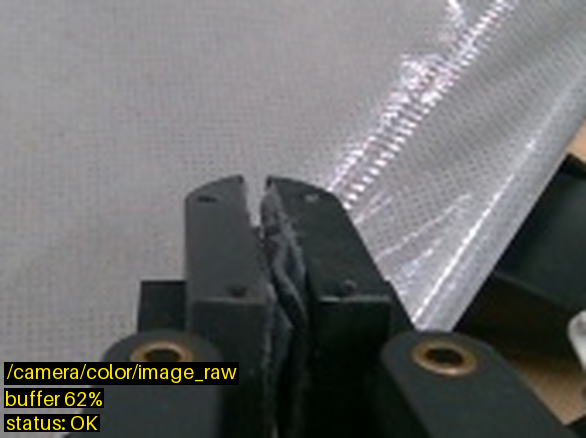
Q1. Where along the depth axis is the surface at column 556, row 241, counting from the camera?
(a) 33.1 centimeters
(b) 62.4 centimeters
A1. (a) 33.1 centimeters

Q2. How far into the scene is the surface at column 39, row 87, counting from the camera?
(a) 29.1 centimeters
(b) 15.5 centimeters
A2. (b) 15.5 centimeters

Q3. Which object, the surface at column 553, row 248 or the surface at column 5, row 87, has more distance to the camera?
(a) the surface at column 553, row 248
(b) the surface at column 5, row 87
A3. (a) the surface at column 553, row 248

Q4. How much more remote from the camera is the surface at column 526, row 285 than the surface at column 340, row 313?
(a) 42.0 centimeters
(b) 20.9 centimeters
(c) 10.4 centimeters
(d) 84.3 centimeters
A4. (b) 20.9 centimeters

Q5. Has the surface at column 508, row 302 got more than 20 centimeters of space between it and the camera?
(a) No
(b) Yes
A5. (b) Yes

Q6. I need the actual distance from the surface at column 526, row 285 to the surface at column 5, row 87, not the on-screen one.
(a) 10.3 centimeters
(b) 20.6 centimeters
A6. (b) 20.6 centimeters

